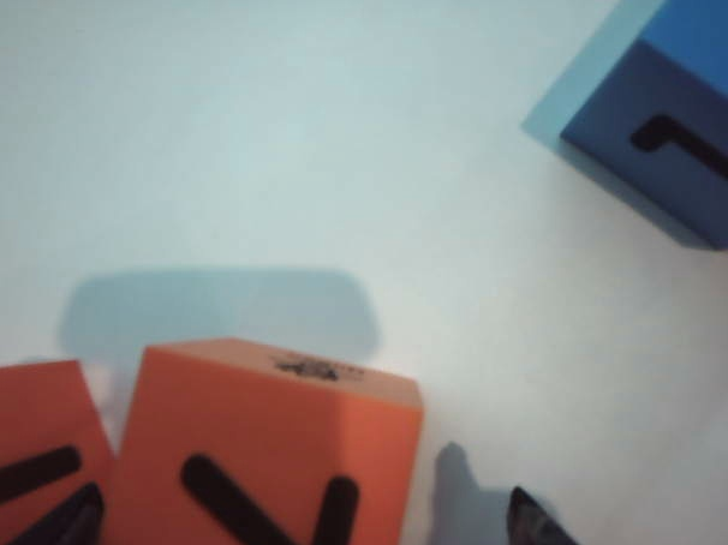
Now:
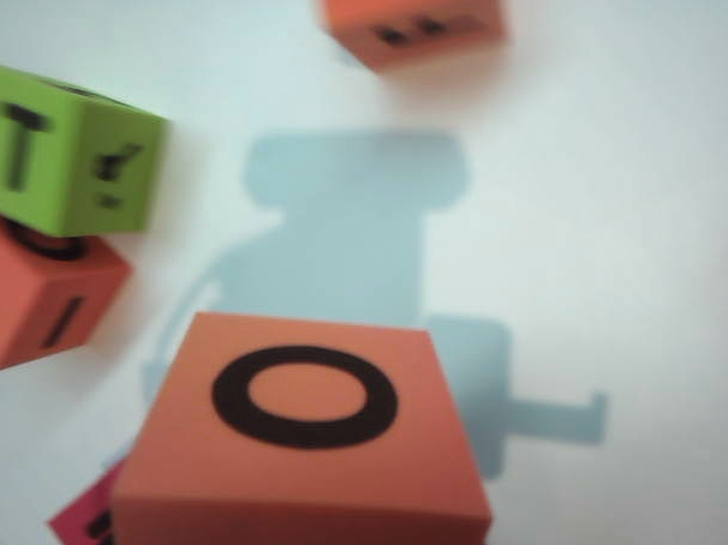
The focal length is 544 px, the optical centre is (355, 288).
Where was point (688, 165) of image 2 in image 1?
[464, 203]
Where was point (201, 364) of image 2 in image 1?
moved
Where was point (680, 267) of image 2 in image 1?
[481, 327]
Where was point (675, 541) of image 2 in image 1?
out of view
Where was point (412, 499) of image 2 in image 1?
moved
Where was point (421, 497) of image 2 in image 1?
moved
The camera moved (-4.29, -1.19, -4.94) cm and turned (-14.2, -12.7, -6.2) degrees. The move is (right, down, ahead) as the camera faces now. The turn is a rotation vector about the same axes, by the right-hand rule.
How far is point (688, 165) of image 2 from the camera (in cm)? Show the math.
Match in image 1: (464, 203)
Lens distortion: small
Without the rotation = (464, 203) rotated by (14.2, 12.7, 6.2) degrees = (630, 65)
Shift in y = 65 - 165 = -100 px
Pixels from centre = 65 - 288 = -223 px
Depth = (focal length * move down - pixels from centre * move ahead) / shift = (544 * (-1.19) - (-223) * (-4.94)) / (-100) = (-647.36 - 1101.62) / (-100) = -1748.98 / (-100) = 17.5 cm
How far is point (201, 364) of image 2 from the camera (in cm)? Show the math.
Match in image 1: it moved, so can't triangulate
Estimated depth: about 8.9 cm
